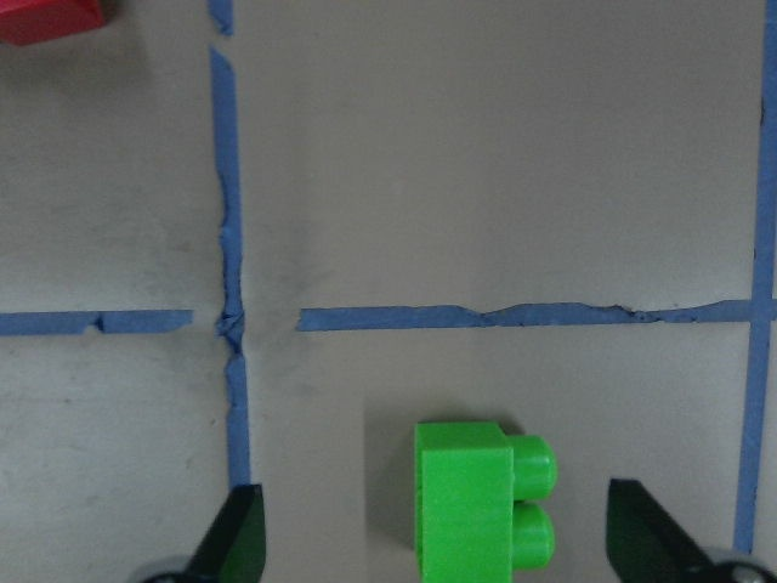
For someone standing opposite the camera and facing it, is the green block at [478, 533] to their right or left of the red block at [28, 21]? left
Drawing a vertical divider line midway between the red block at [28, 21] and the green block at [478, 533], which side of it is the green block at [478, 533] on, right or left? right
